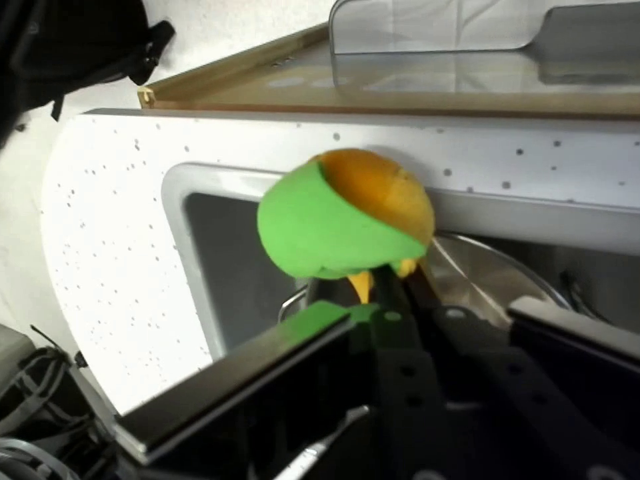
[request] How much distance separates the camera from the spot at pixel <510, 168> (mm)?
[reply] about 155 mm
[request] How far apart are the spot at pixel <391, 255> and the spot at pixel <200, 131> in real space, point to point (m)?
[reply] about 0.114 m
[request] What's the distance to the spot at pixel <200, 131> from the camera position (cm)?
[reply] about 21.4 cm
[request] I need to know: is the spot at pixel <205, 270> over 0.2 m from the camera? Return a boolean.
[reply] true
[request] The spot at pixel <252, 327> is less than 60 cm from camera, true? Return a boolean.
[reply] true
